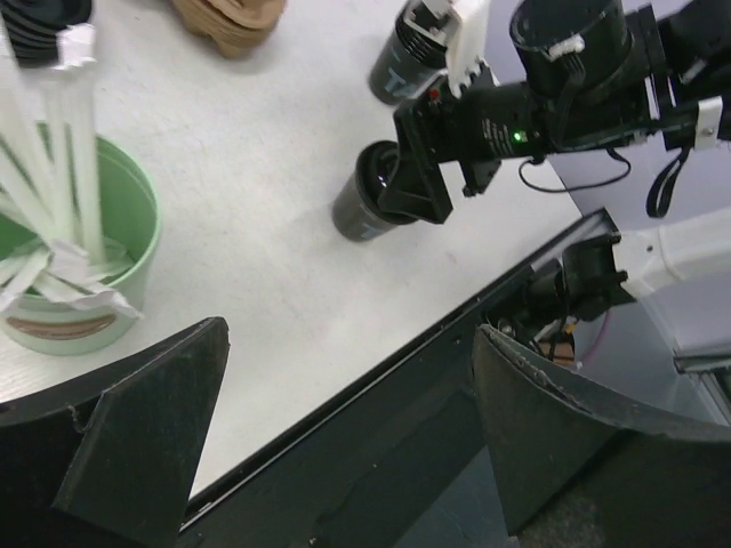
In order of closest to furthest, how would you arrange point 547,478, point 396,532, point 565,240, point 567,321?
point 547,478
point 396,532
point 567,321
point 565,240

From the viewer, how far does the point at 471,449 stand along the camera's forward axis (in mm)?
506

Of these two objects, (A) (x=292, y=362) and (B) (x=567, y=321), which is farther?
(B) (x=567, y=321)

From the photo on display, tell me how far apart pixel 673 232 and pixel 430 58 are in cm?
33.1

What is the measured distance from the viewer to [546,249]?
0.686m

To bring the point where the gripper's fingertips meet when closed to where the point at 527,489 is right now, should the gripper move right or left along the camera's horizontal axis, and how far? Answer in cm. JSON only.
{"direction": "right", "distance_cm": 4.1}

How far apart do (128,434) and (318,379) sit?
1.192 ft

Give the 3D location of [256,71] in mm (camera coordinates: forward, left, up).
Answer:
(529, 127, 247)

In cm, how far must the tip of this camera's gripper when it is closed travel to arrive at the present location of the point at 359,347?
33.4

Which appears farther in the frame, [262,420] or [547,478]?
[262,420]

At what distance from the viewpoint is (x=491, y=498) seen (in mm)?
500

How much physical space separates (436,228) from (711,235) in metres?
0.289

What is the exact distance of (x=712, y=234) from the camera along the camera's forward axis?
42.7cm

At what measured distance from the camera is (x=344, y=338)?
18.62 inches

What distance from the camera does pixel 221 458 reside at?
1.248 feet

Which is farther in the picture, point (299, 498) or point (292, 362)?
point (292, 362)

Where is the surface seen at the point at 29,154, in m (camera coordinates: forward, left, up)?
(0.231, 0.174, 0.065)

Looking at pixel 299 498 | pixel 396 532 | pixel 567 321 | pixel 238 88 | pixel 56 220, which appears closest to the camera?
pixel 56 220

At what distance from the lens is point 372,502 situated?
0.431 metres

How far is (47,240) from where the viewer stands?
267 mm

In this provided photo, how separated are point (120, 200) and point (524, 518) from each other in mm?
312

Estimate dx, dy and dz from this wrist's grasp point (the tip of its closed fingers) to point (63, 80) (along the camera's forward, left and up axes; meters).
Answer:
(0.063, 0.138, 0.112)

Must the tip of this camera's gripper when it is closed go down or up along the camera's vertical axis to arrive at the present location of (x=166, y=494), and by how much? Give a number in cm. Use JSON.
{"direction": "down", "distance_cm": 3.4}

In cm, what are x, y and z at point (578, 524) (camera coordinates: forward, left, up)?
(7.4, -3.6, -4.1)

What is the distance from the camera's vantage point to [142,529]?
0.094 m

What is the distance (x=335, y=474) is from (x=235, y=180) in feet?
1.019

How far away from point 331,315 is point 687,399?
0.659 m
